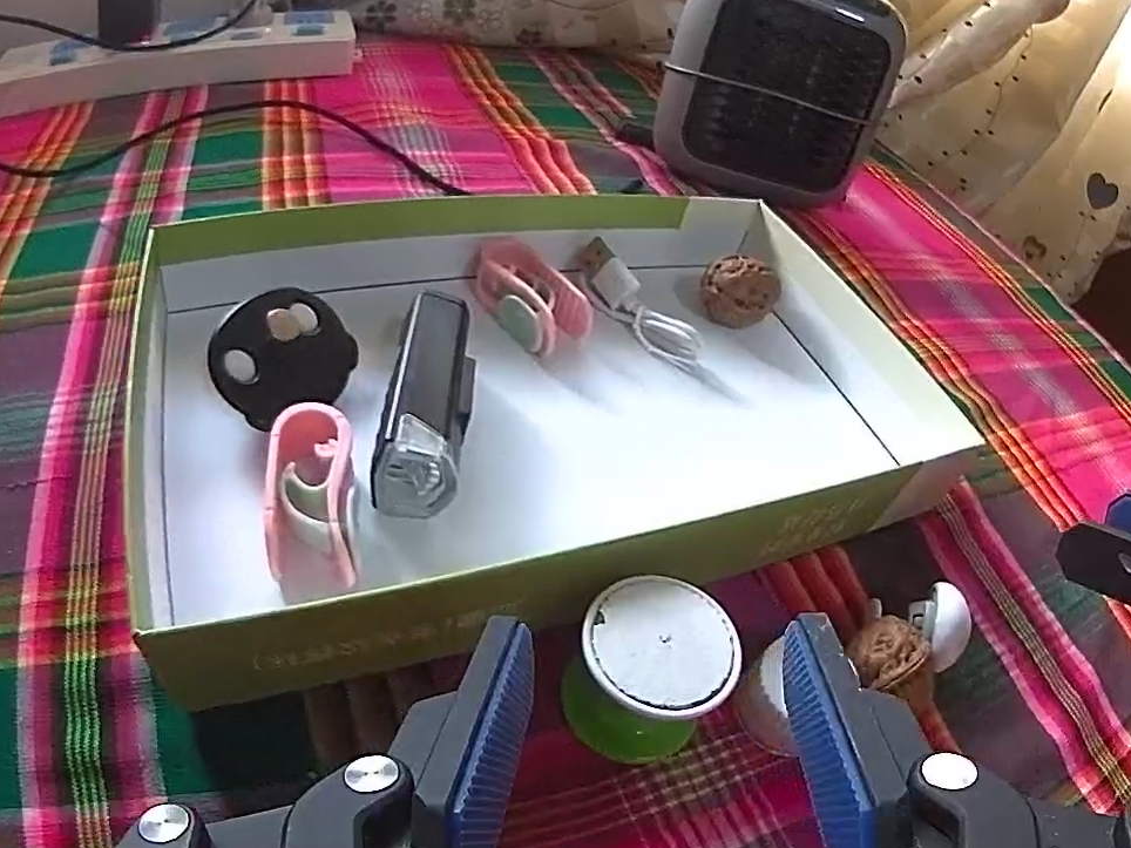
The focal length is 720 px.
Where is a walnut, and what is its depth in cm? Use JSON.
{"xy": [739, 290], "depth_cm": 26.4}
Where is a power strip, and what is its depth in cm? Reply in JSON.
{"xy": [176, 63], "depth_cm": 30.9}
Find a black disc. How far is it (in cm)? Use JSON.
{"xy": [279, 351], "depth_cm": 17.9}
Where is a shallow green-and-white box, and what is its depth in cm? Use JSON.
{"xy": [540, 581], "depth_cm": 14.9}
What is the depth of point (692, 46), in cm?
32.3
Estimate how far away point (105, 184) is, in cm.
24.0
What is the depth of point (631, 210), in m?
0.268
